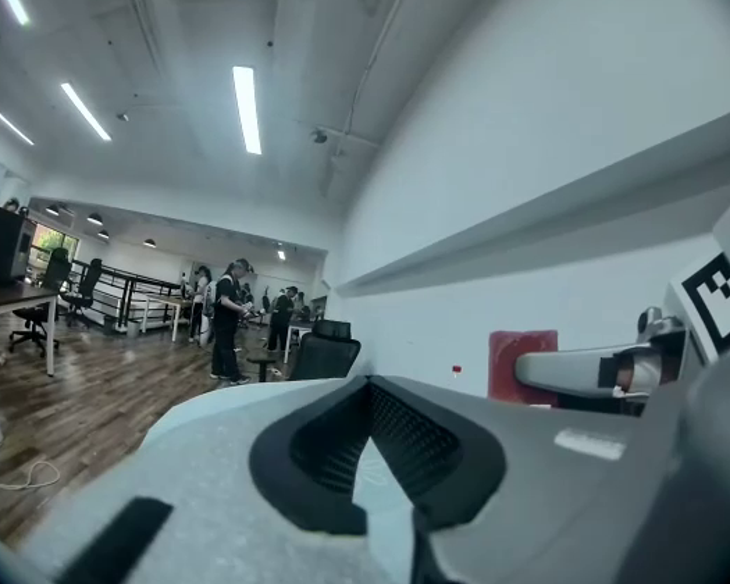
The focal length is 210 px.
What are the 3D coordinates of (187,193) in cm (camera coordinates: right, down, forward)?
(-304.8, -163.4, 270.1)

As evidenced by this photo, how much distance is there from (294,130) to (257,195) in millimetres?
1422

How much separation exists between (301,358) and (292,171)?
2862mm

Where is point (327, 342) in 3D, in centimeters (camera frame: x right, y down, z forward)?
(-30.2, 41.4, 166.9)

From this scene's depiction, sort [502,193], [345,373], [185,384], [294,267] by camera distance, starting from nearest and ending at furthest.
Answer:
[502,193] → [345,373] → [185,384] → [294,267]

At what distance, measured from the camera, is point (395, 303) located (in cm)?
155.9

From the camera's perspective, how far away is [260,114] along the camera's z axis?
6.034ft

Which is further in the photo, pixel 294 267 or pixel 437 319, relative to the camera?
pixel 294 267

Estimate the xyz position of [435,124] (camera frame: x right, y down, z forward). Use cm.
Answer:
(44.4, -102.4, 103.2)

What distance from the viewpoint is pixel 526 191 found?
495 millimetres

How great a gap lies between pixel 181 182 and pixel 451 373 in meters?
4.579

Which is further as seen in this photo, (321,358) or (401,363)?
(321,358)

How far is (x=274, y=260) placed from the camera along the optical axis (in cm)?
491.3

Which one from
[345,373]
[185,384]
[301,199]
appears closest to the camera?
[345,373]

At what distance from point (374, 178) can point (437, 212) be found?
146.9 cm

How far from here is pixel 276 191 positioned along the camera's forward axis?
320.1 centimetres

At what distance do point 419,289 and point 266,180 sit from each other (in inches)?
132.82

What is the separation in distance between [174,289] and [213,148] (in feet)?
11.118

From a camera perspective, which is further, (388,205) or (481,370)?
(388,205)

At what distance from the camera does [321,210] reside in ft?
11.306

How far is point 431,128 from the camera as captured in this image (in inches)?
42.13

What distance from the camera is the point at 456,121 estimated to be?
2.750 feet

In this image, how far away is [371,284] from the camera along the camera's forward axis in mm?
2100
